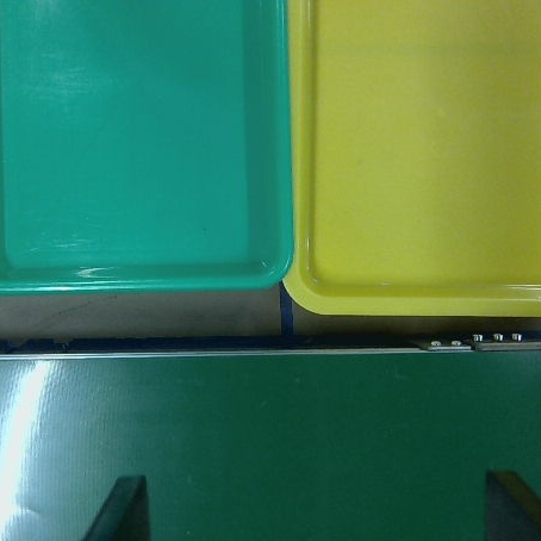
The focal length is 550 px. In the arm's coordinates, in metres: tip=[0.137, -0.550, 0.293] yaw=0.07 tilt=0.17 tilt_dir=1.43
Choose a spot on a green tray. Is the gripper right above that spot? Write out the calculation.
Green tray: at (128, 122)
Where the gripper would land: (279, 387)
Offset right in the image ≈ -0.115 m
Offset up in the image ≈ 0.206 m
Image right, in the arm's axes = (cos(yaw), sin(yaw)) = (cos(0.07), sin(0.07)) = (0.998, 0.070)
Image up, in the arm's axes = (-sin(yaw), cos(yaw)) = (-0.070, 0.998)
Move = offset right × image right + offset up × image up = -0.115 × (0.998, 0.070) + 0.206 × (-0.070, 0.998) = (-0.129, 0.198) m
Goal = tip + move = (0.137, -0.550) + (-0.129, 0.198) = (0.008, -0.352) m
Length of the move = √((-0.129)² + 0.198²) = 0.236 m
Lined up (within 0.02 m)? 0.236 ≥ 0.02, so no
